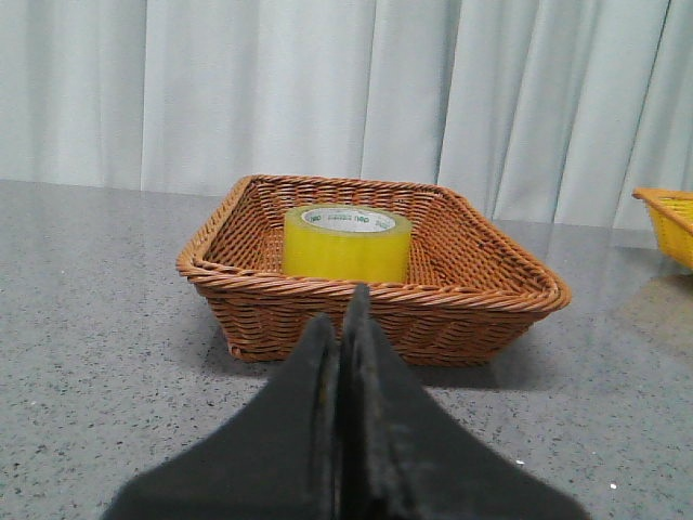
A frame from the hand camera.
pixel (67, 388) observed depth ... 11.7 inches
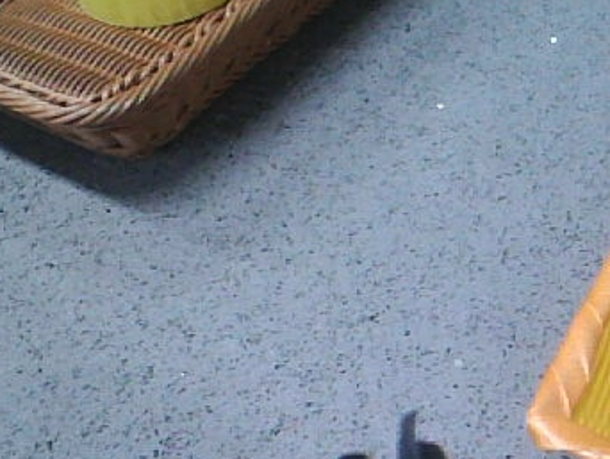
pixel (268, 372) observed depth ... 14.6 inches
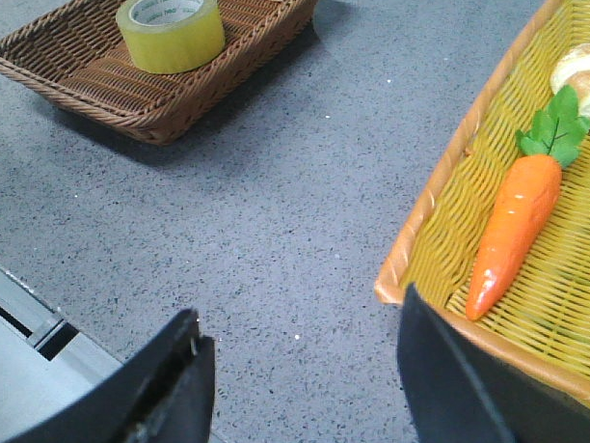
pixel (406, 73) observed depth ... 20.0 inches
